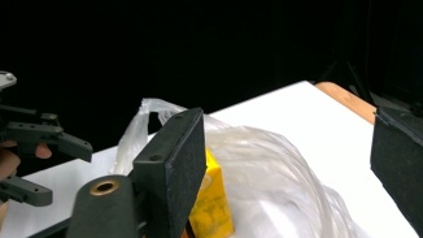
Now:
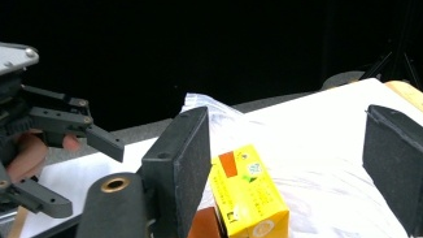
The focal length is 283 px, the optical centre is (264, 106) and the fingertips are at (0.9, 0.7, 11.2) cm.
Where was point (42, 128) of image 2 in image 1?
[17, 139]
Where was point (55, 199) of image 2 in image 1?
[38, 189]
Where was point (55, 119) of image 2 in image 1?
[29, 130]
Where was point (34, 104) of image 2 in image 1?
[10, 119]
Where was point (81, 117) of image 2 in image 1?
[52, 127]
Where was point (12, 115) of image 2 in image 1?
out of view
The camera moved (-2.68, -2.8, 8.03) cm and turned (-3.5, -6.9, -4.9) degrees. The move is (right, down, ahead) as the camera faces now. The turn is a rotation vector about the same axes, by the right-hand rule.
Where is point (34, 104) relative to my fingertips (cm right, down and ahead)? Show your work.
Match in image 1: (10, 119)
Lens distortion: small
Without the rotation = (10, 119) rotated by (3.5, 6.9, 4.9) degrees = (66, 83)
Disparity in x = 66 - 34 = 32 px
Pixels from centre = 66 - 264 = -198 px
Depth = (focal length * move right - pixels from centre * move ahead) / disparity = (283 * (-2.68) - (-198) * 8.03) / 32 = (-758.44 - (-1589.94)) / 32 = 831.5 / 32 = 26.0 cm
Right of the camera ~ -21.4 cm
Down from the camera ~ -0.2 cm
From the fingertips = (right, down, depth) - fingertips = (-21.4, -0.2, 26.0) - (0.9, 0.7, 11.2) = (-22.3, -0.9, 14.8) cm
If I closed now, would that point be between the fingertips? no
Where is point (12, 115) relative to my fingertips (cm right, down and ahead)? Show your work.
Match in image 1: out of view, so can't triangulate
Depth by eye ~ 23.6 cm
Right of the camera ~ -21.2 cm
Down from the camera ~ 0.7 cm
From the fingertips = (right, down, depth) - fingertips = (-21.2, 0.7, 23.6) - (0.9, 0.7, 11.2) = (-22.1, 0.0, 12.4) cm
If I closed now, would that point be between the fingertips? no
